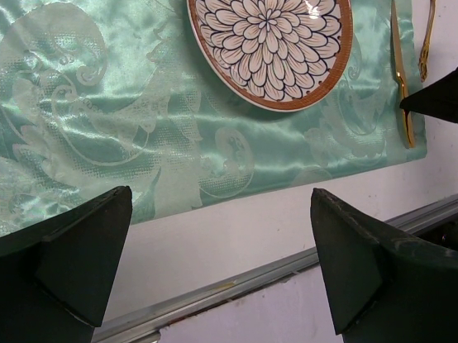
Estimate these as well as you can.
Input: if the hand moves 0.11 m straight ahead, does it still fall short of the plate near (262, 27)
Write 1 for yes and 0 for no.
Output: 1
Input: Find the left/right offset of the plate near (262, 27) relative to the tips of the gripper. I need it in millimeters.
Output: 38 mm right.
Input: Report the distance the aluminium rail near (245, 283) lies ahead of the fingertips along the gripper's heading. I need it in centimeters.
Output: Approx. 4.2 cm.
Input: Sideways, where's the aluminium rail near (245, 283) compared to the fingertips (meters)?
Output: 0.022 m right.
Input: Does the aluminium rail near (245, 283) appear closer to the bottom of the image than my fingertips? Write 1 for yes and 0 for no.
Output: 1.
